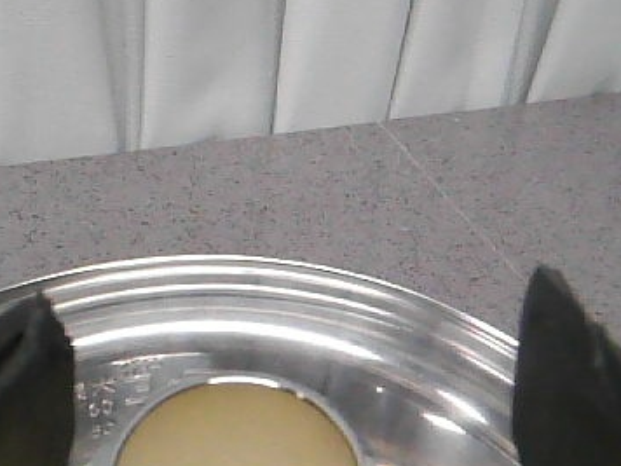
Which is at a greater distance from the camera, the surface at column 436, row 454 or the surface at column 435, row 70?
Probably the surface at column 435, row 70.
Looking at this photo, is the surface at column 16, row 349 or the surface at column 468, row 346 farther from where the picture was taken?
The surface at column 468, row 346, by depth.
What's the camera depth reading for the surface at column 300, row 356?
Approximately 10.1 inches.
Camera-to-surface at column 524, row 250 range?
About 20.6 inches.
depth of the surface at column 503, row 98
Around 26.7 inches.
